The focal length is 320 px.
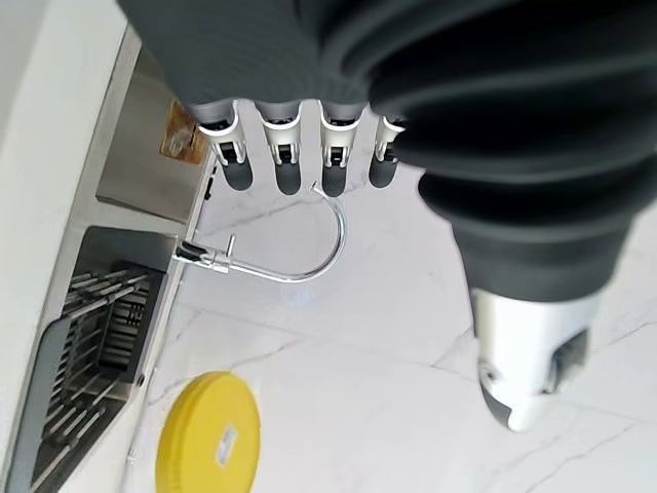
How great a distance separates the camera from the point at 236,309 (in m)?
0.729

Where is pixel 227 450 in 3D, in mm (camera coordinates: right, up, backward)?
(-136, -230, -403)

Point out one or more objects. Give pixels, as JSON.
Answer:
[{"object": "plate", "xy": [207, 437]}]

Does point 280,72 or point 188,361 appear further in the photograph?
point 188,361

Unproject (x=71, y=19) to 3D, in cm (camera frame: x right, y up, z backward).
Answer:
(-15.5, 14.6, -18.2)

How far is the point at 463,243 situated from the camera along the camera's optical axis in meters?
0.068

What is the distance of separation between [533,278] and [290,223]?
0.696 metres

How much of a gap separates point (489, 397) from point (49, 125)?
27.6cm

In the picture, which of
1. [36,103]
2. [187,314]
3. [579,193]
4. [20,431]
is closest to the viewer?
[579,193]

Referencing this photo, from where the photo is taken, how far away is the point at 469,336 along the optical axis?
84.9cm

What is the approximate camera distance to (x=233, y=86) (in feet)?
0.243

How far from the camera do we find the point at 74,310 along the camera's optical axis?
31.0cm

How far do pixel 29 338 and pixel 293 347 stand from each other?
0.556m

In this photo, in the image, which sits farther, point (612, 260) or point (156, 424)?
point (156, 424)

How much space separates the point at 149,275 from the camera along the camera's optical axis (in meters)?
0.533

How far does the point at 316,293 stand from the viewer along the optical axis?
0.763m

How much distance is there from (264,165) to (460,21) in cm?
72.0

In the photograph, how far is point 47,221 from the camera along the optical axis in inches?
8.71
